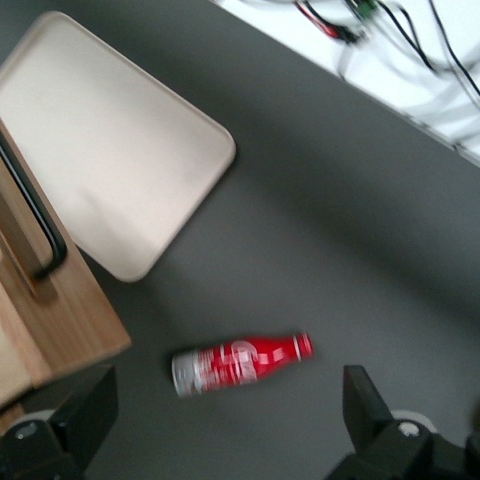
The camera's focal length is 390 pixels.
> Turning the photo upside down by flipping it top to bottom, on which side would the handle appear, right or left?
Left.
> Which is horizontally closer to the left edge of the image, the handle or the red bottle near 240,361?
The handle.
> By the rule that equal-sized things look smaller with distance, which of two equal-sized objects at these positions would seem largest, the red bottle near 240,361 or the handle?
The handle.
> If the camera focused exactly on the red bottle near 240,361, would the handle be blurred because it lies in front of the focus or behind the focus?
In front of the focus.
